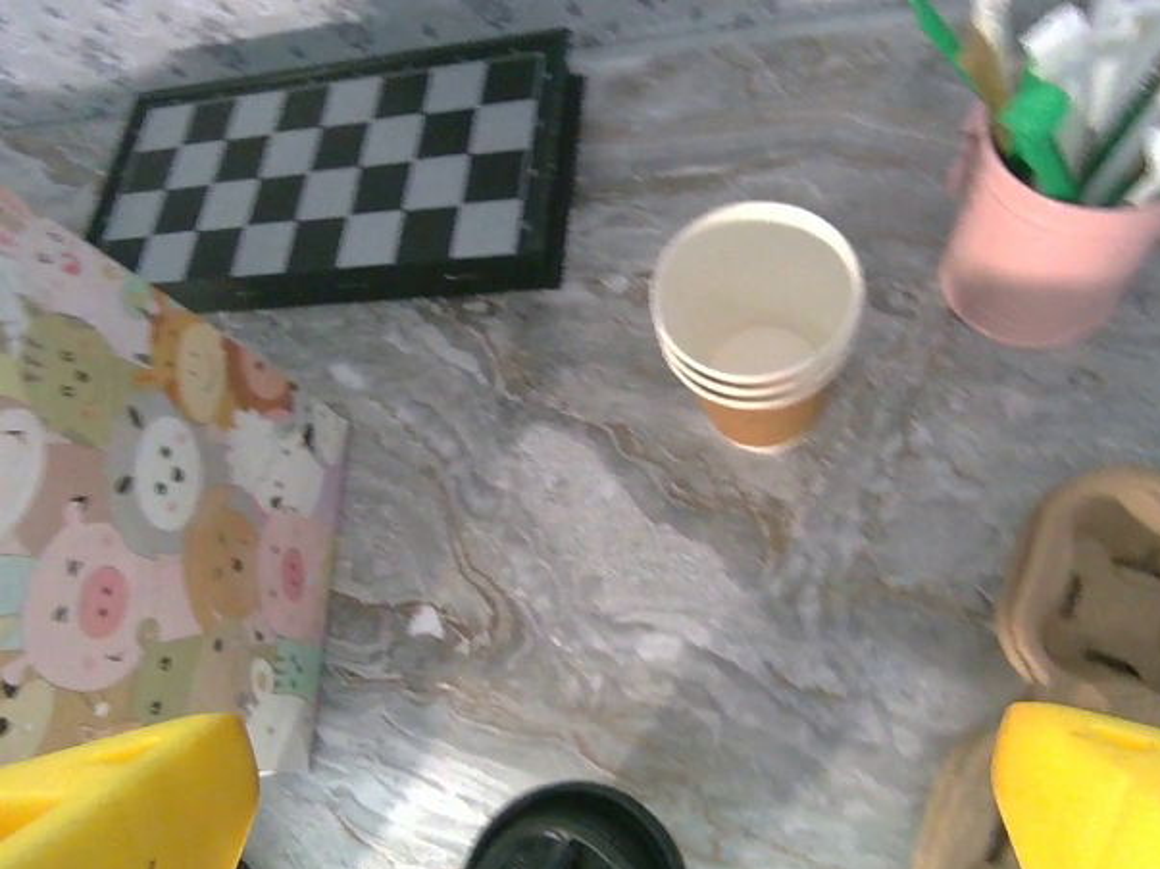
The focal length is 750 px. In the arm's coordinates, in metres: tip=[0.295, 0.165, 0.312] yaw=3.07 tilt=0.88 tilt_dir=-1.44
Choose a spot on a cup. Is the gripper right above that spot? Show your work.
Cup: pixel (758, 283)
Where the gripper would land: (775, 774)
Error right in the image ≈ 0.020 m, ignoring height (the point only appears left of the landing spot because of the viewpoint)
Error up in the image ≈ 0.203 m
Image right, in the arm's axes = (cos(yaw), sin(yaw)) = (cos(3.07), sin(3.07)) = (-0.997, 0.072)
Image up, in the arm's axes = (-sin(yaw), cos(yaw)) = (-0.072, -0.997)
Move = error right × image right + error up × image up = 0.020 × (-0.997, 0.072) + 0.203 × (-0.072, -0.997) = (-0.035, -0.201) m
New position = tip + move = (0.295, 0.165) + (-0.035, -0.201) = (0.260, -0.036) m
Length of the move = √((-0.035)² + (-0.201)²) = 0.204 m
Lined up (within 0.02 m)? 0.204 ≥ 0.02, so no
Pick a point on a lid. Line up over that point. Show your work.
Lid: pixel (574, 850)
Where the gripper would land: (775, 774)
Error right in the image ≈ -0.066 m
Error up in the image ≈ -0.025 m
Image right, in the arm's axes = (cos(yaw), sin(yaw)) = (cos(3.07), sin(3.07)) = (-0.997, 0.072)
Image up, in the arm's axes = (-sin(yaw), cos(yaw)) = (-0.072, -0.997)
Move = error right × image right + error up × image up = -0.066 × (-0.997, 0.072) + (-0.025) × (-0.072, -0.997) = (0.068, 0.020) m
New position = tip + move = (0.295, 0.165) + (0.068, 0.020) = (0.363, 0.185) m
Length of the move = √(0.068² + 0.020²) = 0.071 m
Lined up before the move (within 0.02 m)? 0.071 ≥ 0.02, so no
